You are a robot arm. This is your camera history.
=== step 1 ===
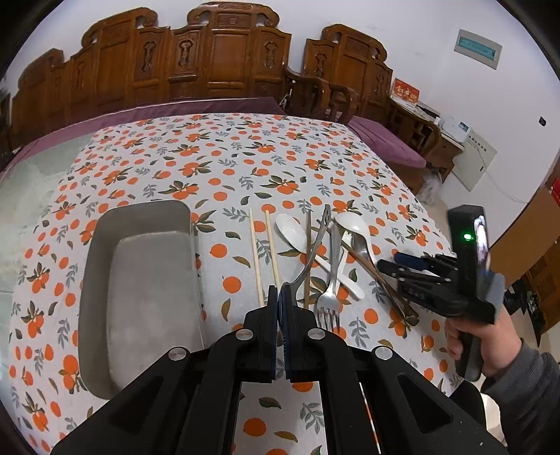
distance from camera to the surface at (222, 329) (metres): 0.20
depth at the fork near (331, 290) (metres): 0.25
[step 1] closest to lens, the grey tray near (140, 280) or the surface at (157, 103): grey tray near (140, 280)
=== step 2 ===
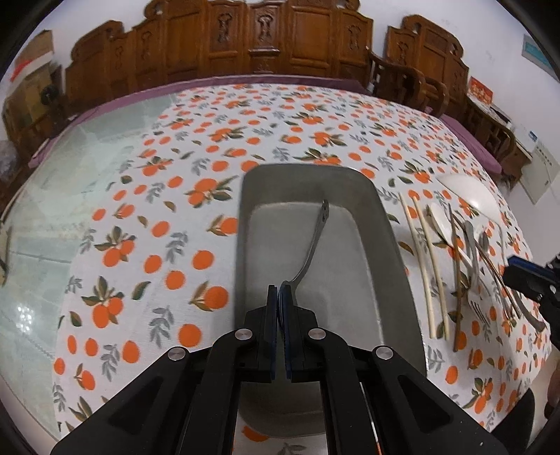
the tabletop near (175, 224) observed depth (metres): 0.21
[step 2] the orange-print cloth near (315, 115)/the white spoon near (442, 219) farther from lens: orange-print cloth
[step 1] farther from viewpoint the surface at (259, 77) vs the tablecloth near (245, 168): surface at (259, 77)
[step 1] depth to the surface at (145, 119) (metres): 0.73
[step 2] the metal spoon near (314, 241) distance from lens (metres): 0.21
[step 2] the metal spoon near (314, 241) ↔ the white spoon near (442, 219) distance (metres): 0.18
